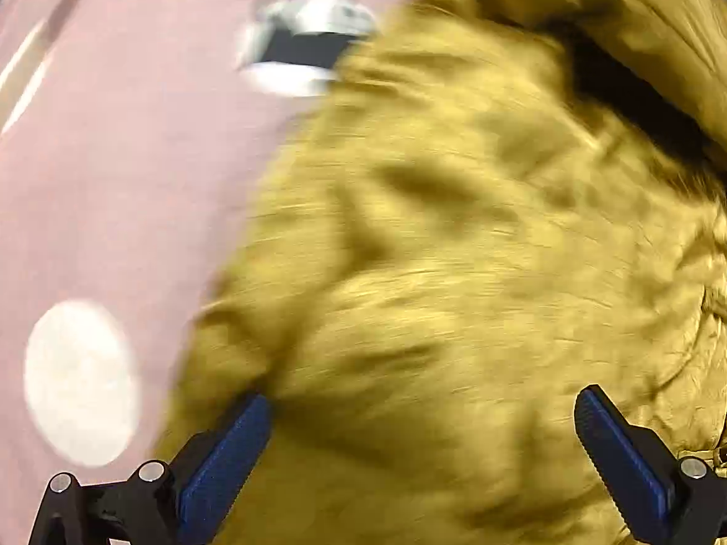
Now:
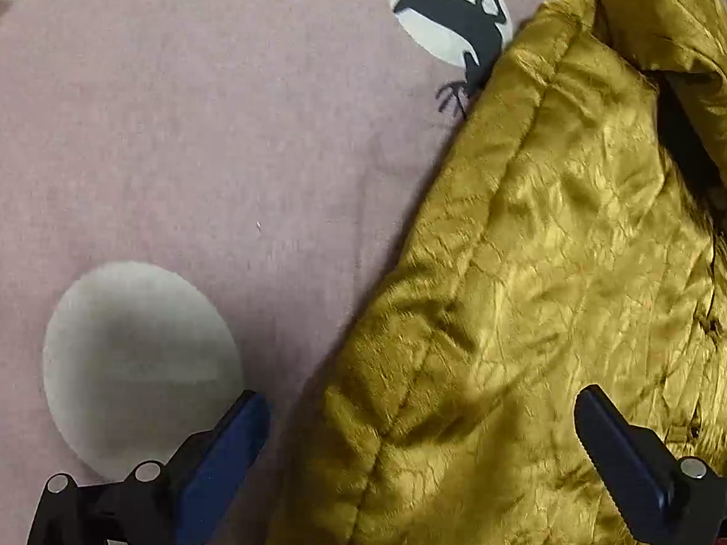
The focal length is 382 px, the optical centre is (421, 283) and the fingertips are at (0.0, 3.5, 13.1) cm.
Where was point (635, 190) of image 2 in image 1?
[542, 164]
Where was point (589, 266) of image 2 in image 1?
[480, 264]
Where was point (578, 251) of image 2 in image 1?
[452, 250]
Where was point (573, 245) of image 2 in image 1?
[438, 244]
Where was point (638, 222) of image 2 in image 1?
[573, 203]
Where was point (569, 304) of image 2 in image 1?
[454, 313]
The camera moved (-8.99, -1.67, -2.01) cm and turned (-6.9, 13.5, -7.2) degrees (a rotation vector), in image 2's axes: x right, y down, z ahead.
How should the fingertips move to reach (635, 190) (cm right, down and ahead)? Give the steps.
Match in image 1: (542, 164)
Lens distortion: too large to triangulate
Depth ≈ 17.6 cm
Right of the camera ≈ 11.4 cm
Down from the camera ≈ -5.0 cm
Offset = (right, down, depth) - fingertips = (11.4, -5.0, 17.6) - (0.0, 3.5, 13.1) = (11.4, -8.5, 4.5) cm
Between the fingers? no
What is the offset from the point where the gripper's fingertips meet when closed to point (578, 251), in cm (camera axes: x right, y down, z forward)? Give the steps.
Match in image 1: (452, 250)
Lens distortion: small
With the camera's turn undone = (452, 250) rotated by (6.9, -13.5, 7.2) degrees = (368, 201)
Shift in x = 368 - 578 = -210 px
Pixels from centre = 368 - 421 = -53 px
Depth = (focal length · move right - pixels from centre · move ahead) / shift = (382 · (-8.99) - (-53) · (-2.01)) / (-210) = (-3434.18 - 106.53) / (-210) = -3540.71 / (-210) = 16.9 cm
Right of the camera ≈ 7.4 cm
Down from the camera ≈ -1.5 cm
Offset = (right, down, depth) - fingertips = (7.4, -1.5, 16.9) - (0.0, 3.5, 13.1) = (7.4, -5.0, 3.8) cm
Between the fingers? no
